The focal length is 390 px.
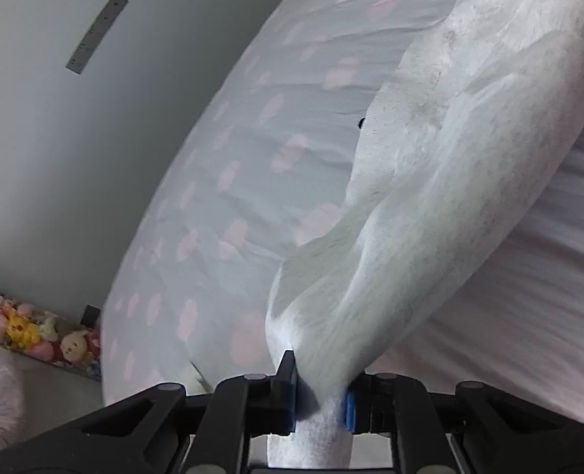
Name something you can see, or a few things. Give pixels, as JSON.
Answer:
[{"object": "white fleecy garment", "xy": [468, 189]}]

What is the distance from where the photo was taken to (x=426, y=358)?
25.7cm

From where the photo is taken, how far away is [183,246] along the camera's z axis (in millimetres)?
757

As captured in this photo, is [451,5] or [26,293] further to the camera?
[26,293]

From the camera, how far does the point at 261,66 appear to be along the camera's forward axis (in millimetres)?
906

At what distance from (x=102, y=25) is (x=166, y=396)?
1.984 m

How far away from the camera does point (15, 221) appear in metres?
1.656

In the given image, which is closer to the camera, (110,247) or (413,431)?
(413,431)

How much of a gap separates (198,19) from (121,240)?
1182mm

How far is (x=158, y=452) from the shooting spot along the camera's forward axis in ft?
0.227

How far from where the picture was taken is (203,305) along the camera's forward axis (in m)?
0.572

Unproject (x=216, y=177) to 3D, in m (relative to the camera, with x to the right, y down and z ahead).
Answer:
(-0.152, -0.120, 0.778)

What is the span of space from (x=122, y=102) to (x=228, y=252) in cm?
150.4

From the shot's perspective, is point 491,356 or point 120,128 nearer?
point 491,356

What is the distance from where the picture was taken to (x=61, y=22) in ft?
4.692

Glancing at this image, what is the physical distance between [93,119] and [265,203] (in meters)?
1.552

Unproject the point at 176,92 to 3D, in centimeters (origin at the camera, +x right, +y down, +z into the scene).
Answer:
(-56.7, -70.8, 178.9)

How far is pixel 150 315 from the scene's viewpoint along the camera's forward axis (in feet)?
2.520
